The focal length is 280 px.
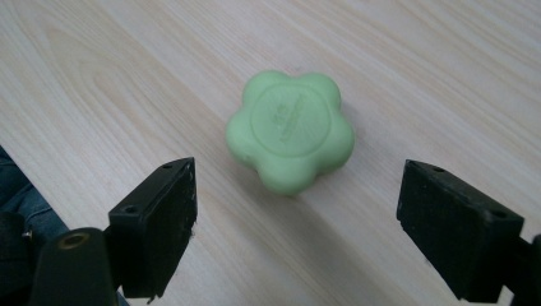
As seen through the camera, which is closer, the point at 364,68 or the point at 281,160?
the point at 281,160

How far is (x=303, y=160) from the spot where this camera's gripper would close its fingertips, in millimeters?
20

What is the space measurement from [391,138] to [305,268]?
92 millimetres

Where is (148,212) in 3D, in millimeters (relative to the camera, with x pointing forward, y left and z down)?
(65, 29, 14)

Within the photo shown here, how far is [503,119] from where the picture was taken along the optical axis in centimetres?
16.9

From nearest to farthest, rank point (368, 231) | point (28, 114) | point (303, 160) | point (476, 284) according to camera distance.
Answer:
point (476, 284), point (303, 160), point (368, 231), point (28, 114)

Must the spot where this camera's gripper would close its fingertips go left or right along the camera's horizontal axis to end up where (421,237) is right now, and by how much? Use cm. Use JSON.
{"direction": "right", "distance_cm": 3.8}

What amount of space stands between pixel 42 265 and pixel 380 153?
0.160 meters

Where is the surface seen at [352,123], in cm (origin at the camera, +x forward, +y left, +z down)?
(17.1, -5.1, -1.8)

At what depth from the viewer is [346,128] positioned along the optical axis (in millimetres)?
136

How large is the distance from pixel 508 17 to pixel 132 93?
0.255m

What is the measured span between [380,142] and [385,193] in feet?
0.101

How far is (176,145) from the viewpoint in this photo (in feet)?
0.561

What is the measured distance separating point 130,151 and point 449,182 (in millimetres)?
166

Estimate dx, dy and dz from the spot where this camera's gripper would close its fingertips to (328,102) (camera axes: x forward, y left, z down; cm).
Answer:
(2.5, -2.0, -3.1)

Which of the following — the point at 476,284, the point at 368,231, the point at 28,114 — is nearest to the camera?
the point at 476,284

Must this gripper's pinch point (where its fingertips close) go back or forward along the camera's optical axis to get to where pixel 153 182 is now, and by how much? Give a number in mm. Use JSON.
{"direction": "back", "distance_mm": 35}

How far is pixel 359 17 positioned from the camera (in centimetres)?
18.8

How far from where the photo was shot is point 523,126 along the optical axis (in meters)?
0.168

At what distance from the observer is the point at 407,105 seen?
0.567ft

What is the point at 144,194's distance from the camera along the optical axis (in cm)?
7.1

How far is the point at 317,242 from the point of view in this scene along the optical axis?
6.13 inches

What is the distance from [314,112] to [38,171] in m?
0.171

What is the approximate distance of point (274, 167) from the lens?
0.131 m

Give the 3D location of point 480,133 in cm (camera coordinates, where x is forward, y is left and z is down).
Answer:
(16.8, -12.8, -1.2)

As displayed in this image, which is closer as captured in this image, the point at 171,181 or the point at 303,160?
the point at 171,181

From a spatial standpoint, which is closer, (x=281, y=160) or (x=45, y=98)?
(x=281, y=160)
